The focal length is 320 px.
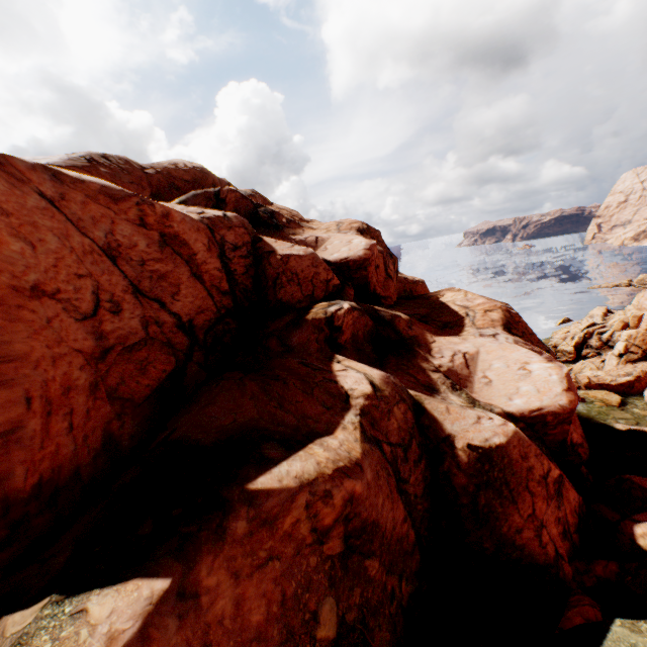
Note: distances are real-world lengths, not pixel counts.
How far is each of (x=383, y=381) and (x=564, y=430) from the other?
10.5 m

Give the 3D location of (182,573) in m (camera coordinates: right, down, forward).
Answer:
(-2.49, 4.41, 5.71)

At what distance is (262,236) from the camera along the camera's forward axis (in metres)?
25.8

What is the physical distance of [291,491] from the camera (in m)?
8.08

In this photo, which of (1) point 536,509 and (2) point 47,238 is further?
(1) point 536,509

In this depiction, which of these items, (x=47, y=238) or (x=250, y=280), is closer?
(x=47, y=238)

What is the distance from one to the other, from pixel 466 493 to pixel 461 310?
1486 centimetres

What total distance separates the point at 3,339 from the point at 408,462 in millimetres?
13883

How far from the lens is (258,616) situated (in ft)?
21.2

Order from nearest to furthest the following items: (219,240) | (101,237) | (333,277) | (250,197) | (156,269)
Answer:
1. (101,237)
2. (156,269)
3. (219,240)
4. (333,277)
5. (250,197)

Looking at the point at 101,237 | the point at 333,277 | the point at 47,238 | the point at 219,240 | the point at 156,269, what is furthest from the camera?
the point at 333,277

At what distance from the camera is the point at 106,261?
1366cm

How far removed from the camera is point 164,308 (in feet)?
52.6

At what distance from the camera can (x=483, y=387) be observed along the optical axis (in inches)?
723

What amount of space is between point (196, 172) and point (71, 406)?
27148 mm

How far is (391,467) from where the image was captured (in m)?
12.2

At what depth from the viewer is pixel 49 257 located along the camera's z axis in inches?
443

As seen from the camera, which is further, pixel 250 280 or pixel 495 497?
pixel 250 280

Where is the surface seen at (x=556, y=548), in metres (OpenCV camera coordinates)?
(9.72, 9.39, 13.50)

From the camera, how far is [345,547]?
8852mm

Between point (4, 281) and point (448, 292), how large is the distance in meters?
28.2

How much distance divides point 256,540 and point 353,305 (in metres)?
14.1

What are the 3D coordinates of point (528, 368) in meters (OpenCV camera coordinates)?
(11.59, 2.55, 18.31)
